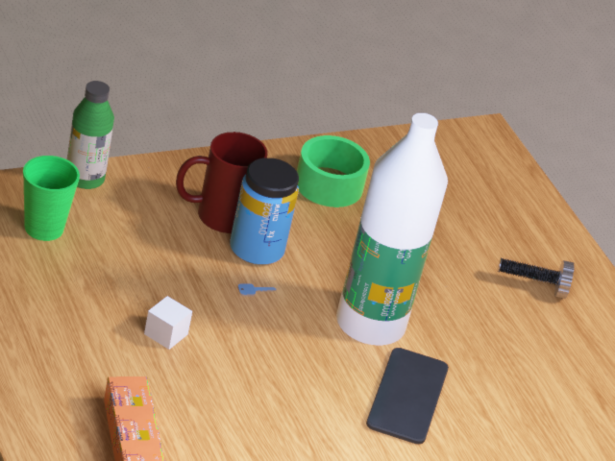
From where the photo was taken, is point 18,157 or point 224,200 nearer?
point 224,200

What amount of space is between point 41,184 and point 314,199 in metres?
0.370

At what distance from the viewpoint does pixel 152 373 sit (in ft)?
8.048

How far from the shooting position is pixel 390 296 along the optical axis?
251.1 centimetres

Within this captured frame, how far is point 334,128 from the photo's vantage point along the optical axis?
4.160m

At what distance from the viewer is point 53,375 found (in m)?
2.421

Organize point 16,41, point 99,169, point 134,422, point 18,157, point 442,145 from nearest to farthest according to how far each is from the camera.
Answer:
point 134,422
point 99,169
point 442,145
point 18,157
point 16,41

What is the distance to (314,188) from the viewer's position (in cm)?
274.3

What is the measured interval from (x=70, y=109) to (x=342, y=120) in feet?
1.784

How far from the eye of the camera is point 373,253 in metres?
2.479

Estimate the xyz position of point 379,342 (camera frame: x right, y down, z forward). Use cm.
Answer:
(8.7, 13.6, 255.9)

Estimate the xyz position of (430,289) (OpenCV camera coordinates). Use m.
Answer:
(0.155, 0.075, 2.661)

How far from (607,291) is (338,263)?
356 millimetres

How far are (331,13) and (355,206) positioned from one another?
69.45 inches

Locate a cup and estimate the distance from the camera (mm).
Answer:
[48, 195], 2542 mm

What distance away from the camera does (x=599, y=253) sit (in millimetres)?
2782

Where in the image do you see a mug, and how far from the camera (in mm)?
[222, 178], 2623 mm

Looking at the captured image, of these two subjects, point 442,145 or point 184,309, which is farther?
point 442,145

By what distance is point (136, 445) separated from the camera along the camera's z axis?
230.5cm
